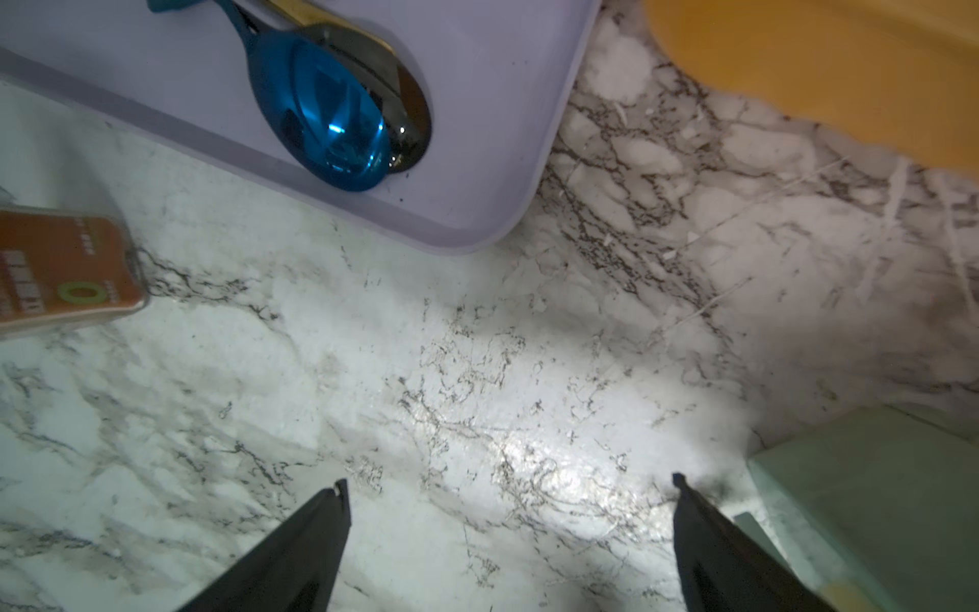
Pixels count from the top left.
Moving straight along its axis, the tool tip reaches the level of the lilac tray at (x=477, y=159) after 8.2 cm.
In this camera frame, the fingers aim at the lilac tray at (x=477, y=159) once they move up.
Lining my fingers up with the lilac tray at (x=477, y=159) takes a sideways move of 0.9 cm to the left.
